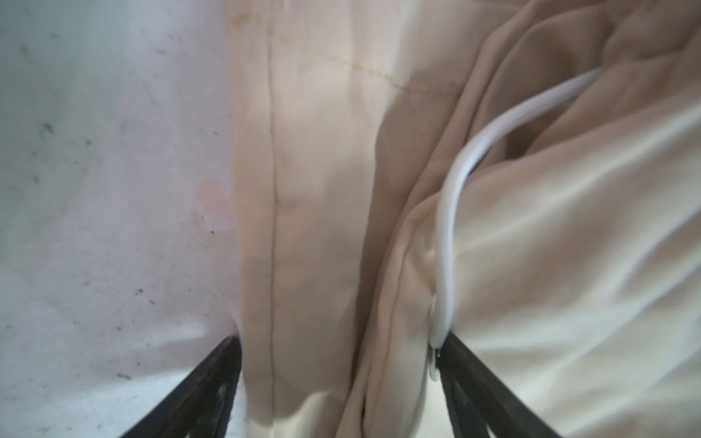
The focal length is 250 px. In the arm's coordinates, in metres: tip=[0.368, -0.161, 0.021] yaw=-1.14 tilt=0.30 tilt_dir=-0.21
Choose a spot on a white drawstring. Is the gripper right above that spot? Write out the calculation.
White drawstring: pixel (451, 212)
Going straight down, the gripper lands at: (340, 353)
Gap right in the image ~ 0.031 m
Gap up in the image ~ 0.054 m
Image right, in the arm's axes = (cos(yaw), sin(yaw)) = (cos(-1.14), sin(-1.14)) = (0.418, -0.909)
Image up, in the arm's axes = (-sin(yaw), cos(yaw)) = (0.909, 0.418)
Move = gap right * image right + gap up * image up = 0.031 * (0.418, -0.909) + 0.054 * (0.909, 0.418) = (0.062, -0.006) m
New position = tip + move = (0.368, -0.161) + (0.062, -0.006) = (0.430, -0.167) m
Distance to move = sqrt(0.062**2 + (-0.006)**2) = 0.062 m
Lined up (within 0.02 m)? 0.062 >= 0.02, so no
